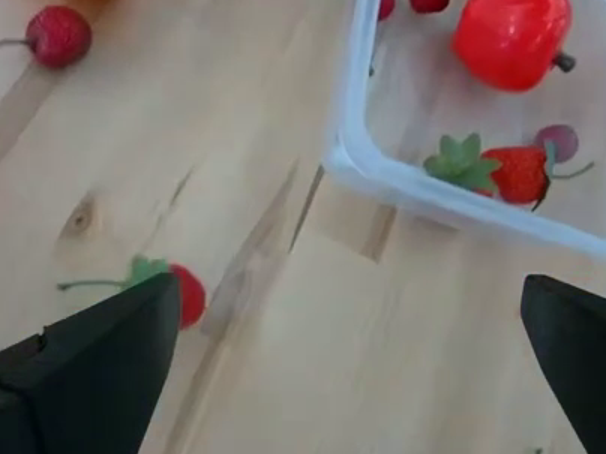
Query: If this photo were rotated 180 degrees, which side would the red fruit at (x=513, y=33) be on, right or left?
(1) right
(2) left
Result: 2
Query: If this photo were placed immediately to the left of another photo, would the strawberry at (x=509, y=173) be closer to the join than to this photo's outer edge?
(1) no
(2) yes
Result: 2
